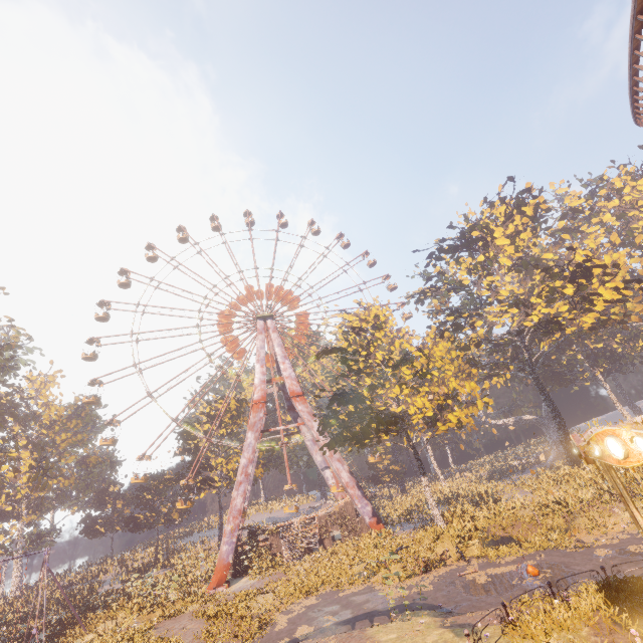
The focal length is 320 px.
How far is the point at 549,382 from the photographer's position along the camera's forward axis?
168ft

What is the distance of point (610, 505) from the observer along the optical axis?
19.9 metres

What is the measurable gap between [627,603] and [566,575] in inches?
255

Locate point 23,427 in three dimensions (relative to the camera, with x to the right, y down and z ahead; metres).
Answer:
(-49.77, 17.71, 53.72)

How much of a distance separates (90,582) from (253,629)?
4232cm

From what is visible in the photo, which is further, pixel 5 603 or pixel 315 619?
pixel 5 603

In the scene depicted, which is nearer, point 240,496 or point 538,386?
point 240,496

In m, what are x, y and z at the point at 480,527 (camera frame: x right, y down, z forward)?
(11.24, 14.57, 22.69)

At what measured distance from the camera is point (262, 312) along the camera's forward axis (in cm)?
4459

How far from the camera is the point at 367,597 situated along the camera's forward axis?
59.6ft

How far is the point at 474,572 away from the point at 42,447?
1740 inches

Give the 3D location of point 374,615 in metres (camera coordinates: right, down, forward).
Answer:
(2.55, 14.21, 15.55)

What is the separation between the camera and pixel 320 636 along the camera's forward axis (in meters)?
14.7

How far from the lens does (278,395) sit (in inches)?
3019

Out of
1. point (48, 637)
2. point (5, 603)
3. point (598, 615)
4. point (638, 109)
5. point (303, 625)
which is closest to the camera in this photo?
point (598, 615)

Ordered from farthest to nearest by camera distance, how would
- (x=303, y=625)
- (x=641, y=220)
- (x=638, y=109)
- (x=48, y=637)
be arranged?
(x=641, y=220) > (x=48, y=637) > (x=303, y=625) > (x=638, y=109)

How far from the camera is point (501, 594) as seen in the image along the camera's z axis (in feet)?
47.2

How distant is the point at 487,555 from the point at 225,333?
34686 mm

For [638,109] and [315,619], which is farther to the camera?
[315,619]

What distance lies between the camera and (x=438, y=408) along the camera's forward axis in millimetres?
29828

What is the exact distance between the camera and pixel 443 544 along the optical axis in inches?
842

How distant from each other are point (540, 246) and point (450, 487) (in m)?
41.6

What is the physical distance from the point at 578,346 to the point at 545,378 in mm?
22873
